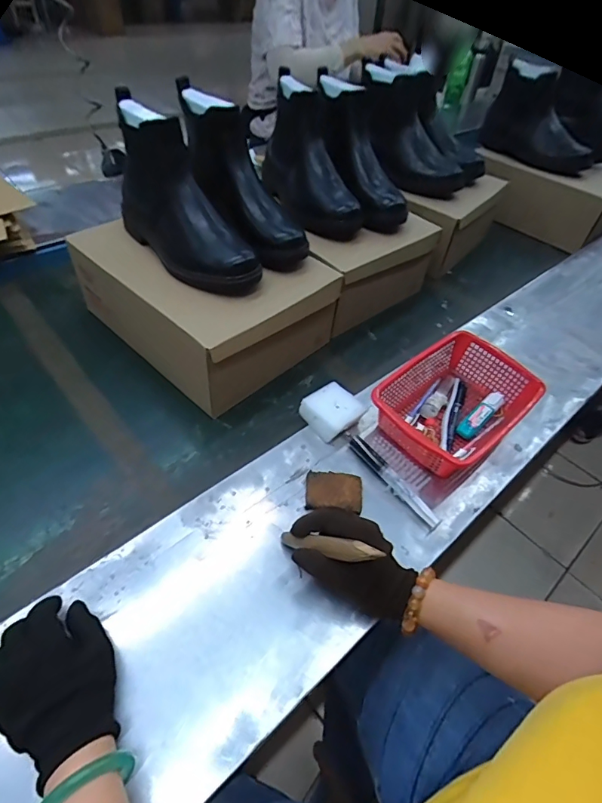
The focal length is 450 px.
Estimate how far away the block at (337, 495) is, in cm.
53.3
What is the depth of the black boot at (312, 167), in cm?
74.0
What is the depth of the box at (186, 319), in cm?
70.3
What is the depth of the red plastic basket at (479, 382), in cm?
61.2
